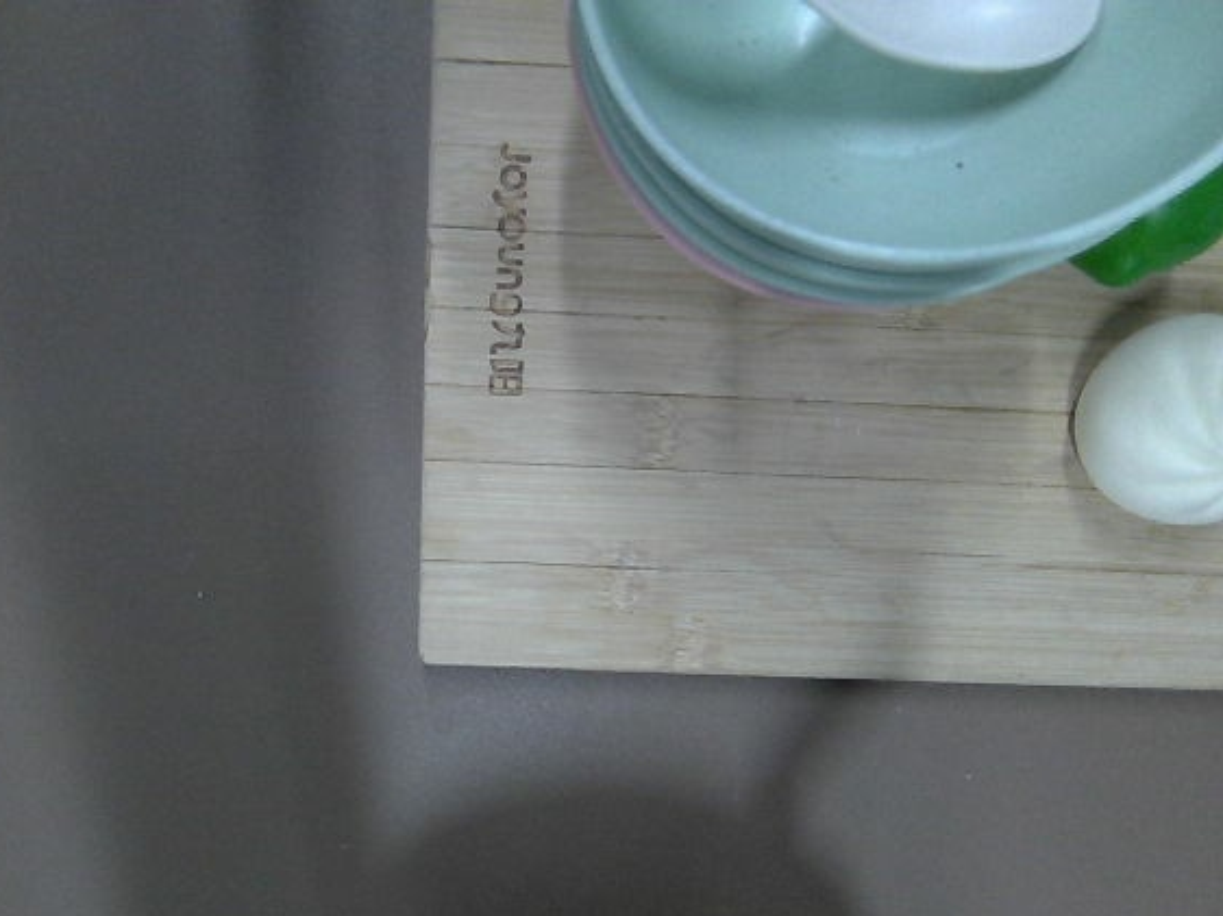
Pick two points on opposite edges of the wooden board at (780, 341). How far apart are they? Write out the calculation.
Actual span ≈ 20.0 cm
Edge pixels: (429, 333), (1101, 350)
Apparent span = sqrt((1101 - 429)^2 + (350 - 333)^2) = 672 px
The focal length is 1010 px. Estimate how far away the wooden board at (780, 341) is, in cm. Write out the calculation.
Depth = focal length * actual span / apparent span = 1010 * 20.0 / 672 = 30.1 cm
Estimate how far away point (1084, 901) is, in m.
0.35
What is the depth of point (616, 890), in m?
0.34
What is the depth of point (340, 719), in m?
0.33
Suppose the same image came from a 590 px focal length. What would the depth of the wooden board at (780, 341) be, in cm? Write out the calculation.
Depth = focal length * actual span / apparent span = 590 * 20.0 / 672 = 17.6 cm
